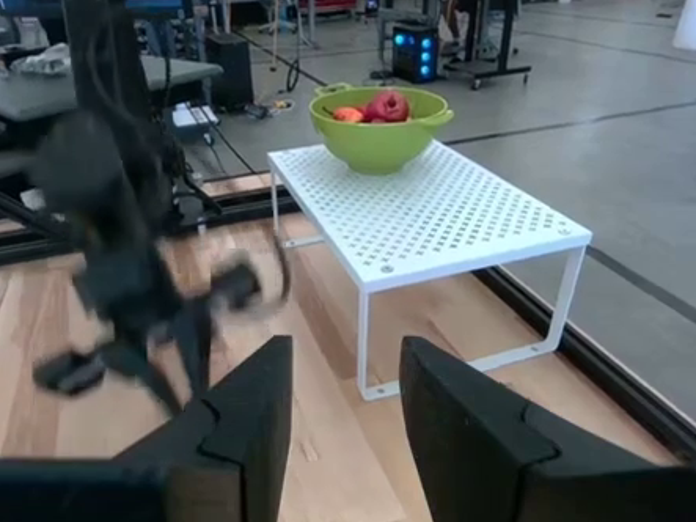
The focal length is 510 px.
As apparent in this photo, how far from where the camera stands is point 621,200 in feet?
9.838

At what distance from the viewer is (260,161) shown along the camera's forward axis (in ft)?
10.385

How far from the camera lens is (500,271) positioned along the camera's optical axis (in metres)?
0.637

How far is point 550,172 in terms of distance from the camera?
335.2 centimetres

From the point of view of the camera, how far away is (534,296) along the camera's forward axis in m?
0.589

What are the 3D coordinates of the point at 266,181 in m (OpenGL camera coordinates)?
(-0.144, 0.138, -0.882)

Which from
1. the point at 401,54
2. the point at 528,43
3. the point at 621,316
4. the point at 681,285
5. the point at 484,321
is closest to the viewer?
the point at 484,321

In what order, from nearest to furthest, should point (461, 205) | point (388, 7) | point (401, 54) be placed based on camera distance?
point (461, 205), point (401, 54), point (388, 7)

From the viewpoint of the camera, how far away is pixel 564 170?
132.86 inches

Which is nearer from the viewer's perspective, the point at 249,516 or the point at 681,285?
the point at 249,516

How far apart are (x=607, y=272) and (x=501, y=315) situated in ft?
6.706

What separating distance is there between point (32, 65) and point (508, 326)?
3.638ft

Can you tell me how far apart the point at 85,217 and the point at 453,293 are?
42.6cm

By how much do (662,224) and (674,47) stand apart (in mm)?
4232

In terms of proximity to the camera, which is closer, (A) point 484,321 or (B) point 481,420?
(B) point 481,420

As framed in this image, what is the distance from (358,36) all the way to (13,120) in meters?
5.495

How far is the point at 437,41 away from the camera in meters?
4.621

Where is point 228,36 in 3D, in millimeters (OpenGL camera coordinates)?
(-958, 1785, -3998)

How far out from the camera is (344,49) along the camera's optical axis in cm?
538.8

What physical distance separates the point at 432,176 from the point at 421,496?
334 mm

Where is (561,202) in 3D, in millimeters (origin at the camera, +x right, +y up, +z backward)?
(1193, 330, -2979)

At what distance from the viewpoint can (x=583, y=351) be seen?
51.5 centimetres

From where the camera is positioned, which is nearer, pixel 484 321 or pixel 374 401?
pixel 374 401
